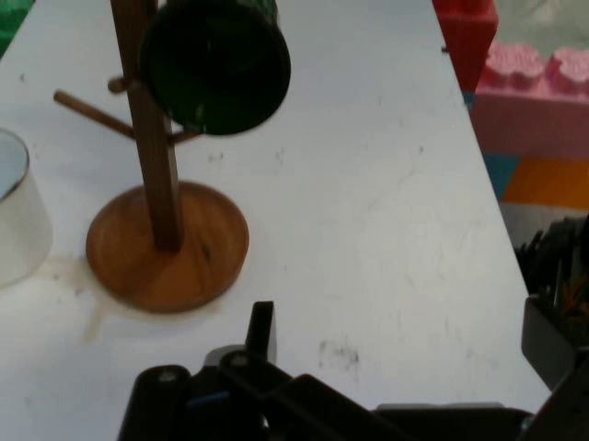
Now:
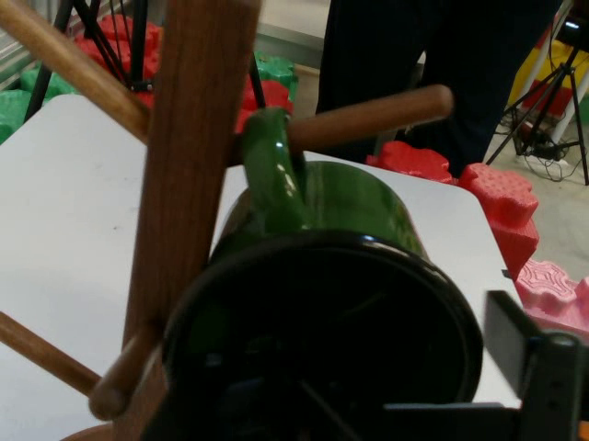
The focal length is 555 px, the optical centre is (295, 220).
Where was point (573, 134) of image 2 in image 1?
out of view
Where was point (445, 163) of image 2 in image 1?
out of view
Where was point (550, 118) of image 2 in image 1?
out of view
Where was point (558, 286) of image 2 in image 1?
[527, 64]
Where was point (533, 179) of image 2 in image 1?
out of view
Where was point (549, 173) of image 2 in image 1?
out of view
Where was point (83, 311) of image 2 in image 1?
hidden
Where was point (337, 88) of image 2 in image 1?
out of view
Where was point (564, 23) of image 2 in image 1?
out of view
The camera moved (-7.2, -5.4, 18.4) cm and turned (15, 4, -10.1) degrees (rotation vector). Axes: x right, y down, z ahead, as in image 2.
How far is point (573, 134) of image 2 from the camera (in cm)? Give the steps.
In image 1: out of view, so can't triangulate
Depth by eye ~ 274.8 cm
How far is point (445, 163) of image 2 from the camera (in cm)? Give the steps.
In image 1: out of view, so can't triangulate
Depth by eye ~ 98.1 cm
